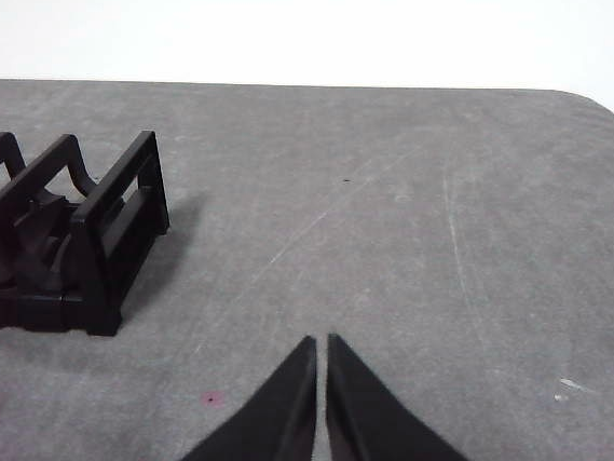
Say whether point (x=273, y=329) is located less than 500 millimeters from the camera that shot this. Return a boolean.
True
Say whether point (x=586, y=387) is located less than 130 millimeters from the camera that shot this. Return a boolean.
False
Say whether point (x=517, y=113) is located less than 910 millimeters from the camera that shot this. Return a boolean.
True
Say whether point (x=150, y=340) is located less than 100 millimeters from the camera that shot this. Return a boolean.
False
